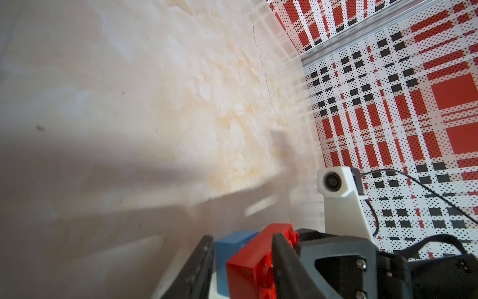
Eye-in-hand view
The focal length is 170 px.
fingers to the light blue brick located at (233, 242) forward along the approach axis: 16 millimetres
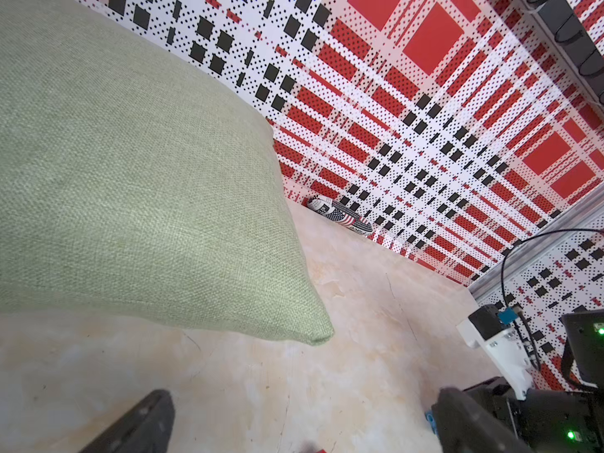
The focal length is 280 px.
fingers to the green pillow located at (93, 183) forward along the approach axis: 101 millimetres
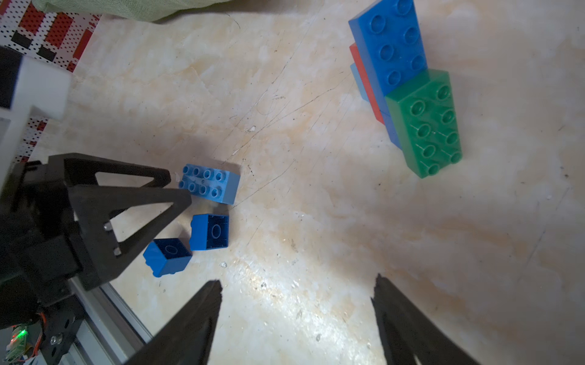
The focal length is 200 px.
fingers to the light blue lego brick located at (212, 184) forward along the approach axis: 133 millimetres
